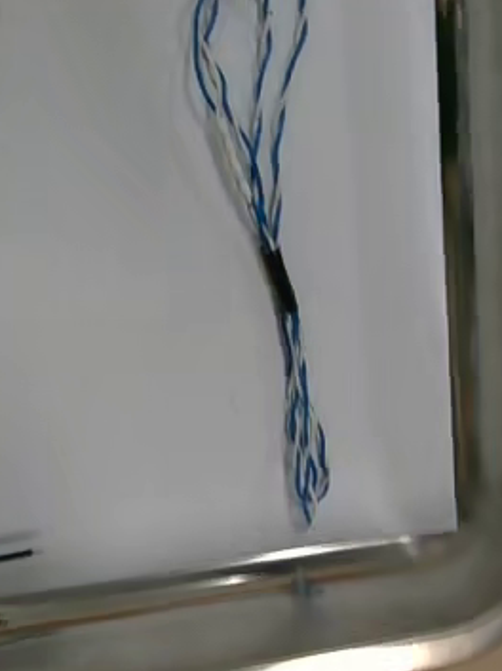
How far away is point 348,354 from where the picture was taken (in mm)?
206

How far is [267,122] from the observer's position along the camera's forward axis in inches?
7.51

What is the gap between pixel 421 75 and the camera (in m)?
0.195

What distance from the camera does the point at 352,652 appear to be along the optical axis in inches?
7.51

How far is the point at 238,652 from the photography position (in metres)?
0.192

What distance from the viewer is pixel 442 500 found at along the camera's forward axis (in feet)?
0.712

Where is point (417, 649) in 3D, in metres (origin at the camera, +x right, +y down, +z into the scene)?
(0.044, 0.082, 0.193)

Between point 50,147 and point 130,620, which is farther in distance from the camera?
point 130,620

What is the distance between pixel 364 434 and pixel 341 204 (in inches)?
2.51

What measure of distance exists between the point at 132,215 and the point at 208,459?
0.068 metres

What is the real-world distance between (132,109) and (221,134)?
0.074 feet

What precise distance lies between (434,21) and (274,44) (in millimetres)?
41

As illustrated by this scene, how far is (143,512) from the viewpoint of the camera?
0.205m

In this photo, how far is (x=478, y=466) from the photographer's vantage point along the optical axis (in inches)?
8.33

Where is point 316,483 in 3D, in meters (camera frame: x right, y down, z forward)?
(0.019, 0.042, 0.211)

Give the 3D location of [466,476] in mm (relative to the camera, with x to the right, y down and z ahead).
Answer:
(62, 41, 214)

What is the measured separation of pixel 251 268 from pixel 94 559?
91 millimetres

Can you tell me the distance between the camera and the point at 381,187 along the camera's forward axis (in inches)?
7.83

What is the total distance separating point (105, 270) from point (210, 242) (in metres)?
0.028
